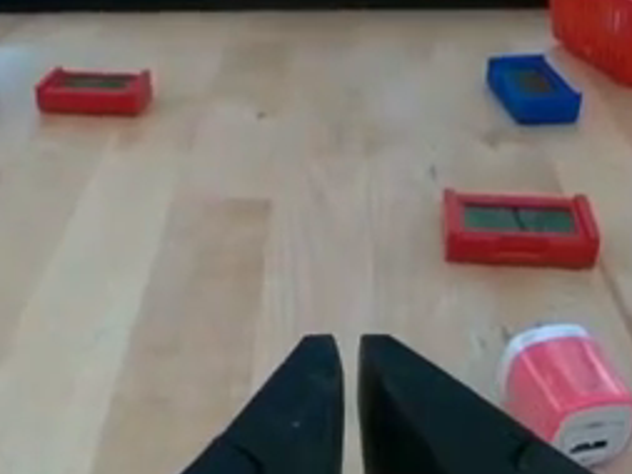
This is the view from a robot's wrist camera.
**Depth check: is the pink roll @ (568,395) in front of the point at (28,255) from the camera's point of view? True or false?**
true

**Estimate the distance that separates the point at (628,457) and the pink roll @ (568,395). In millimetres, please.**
around 35 mm

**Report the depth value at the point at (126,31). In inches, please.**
around 23.2 in

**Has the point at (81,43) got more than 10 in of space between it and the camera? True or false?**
true

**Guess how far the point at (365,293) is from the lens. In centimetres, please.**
around 33.0 cm

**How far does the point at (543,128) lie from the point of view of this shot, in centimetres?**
around 45.4 cm

